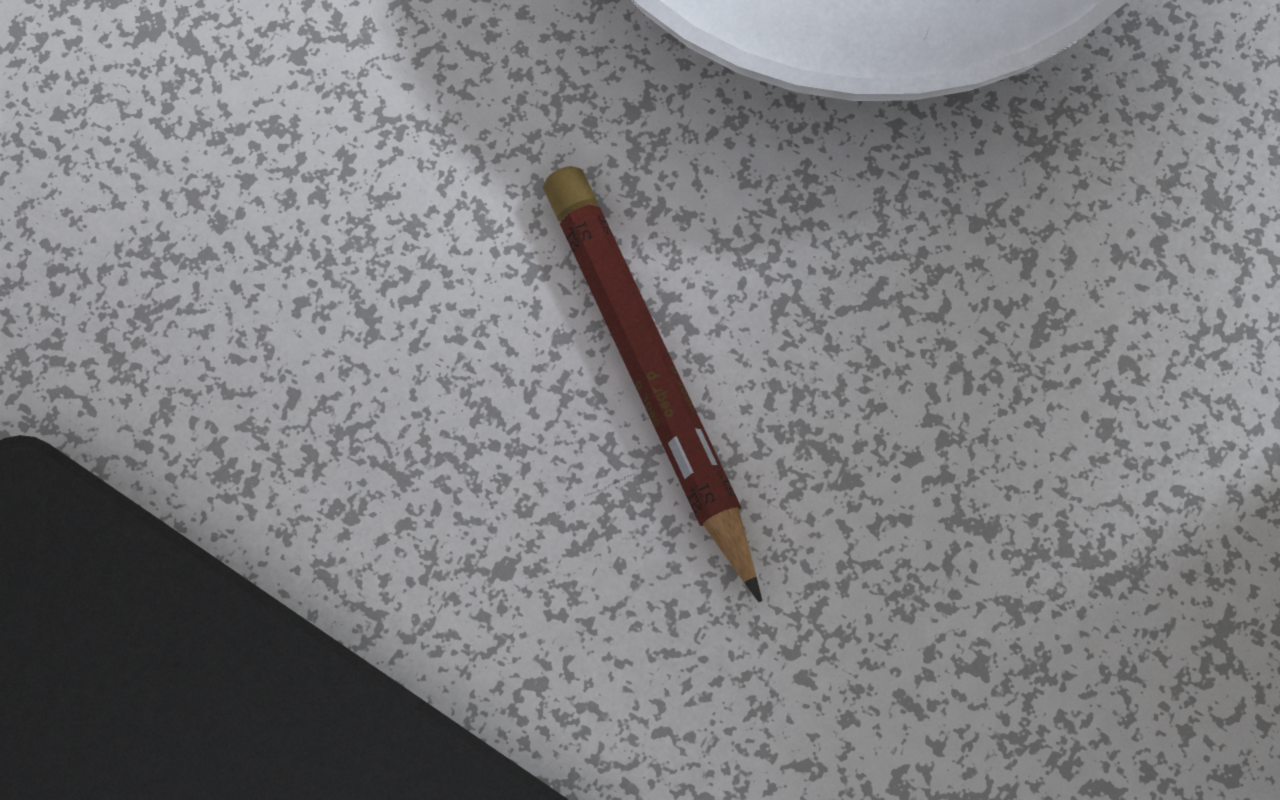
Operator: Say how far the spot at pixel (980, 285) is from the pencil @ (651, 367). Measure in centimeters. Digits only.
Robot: 6
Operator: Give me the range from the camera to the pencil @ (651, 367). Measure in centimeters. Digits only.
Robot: 39
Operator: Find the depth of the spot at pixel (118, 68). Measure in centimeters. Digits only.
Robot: 41
